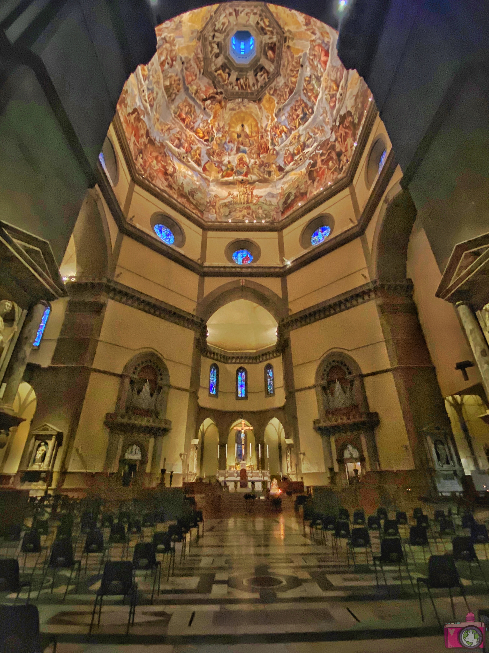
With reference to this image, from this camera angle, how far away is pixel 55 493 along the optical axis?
11875mm

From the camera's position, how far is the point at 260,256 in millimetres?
22422

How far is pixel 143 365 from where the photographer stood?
16.5m

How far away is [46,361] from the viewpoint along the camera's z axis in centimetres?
1479

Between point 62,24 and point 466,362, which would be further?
point 466,362

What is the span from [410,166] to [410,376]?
958cm

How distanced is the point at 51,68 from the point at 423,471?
17254mm

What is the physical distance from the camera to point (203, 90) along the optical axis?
23281 mm

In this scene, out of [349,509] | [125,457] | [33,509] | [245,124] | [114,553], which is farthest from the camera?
[245,124]

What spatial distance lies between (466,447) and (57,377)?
1875cm

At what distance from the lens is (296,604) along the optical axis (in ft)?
12.4

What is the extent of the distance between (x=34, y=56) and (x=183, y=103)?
19674 mm

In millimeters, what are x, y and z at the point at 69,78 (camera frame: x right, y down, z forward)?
(-4050, -5751, 7125)

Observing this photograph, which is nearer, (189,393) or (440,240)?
(440,240)

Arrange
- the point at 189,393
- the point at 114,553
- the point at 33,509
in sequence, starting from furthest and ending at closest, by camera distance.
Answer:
the point at 189,393
the point at 33,509
the point at 114,553

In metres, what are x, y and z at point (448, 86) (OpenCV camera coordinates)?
(4.24, -4.98, 6.38)

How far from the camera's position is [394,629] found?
10.0 feet

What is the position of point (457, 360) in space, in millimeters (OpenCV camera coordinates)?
(8715, 1406, 12555)

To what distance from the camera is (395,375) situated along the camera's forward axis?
14.4m

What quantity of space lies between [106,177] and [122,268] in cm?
460

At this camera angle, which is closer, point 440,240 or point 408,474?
point 440,240

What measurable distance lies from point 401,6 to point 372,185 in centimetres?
979

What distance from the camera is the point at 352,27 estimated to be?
317 inches
